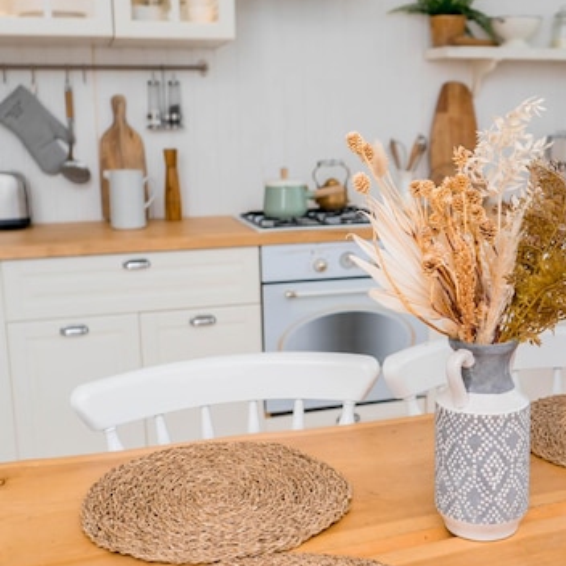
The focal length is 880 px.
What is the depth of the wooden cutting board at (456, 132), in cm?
334.6
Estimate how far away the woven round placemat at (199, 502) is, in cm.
105.2
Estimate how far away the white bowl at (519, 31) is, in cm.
321.7
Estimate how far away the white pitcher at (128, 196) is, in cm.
282.4
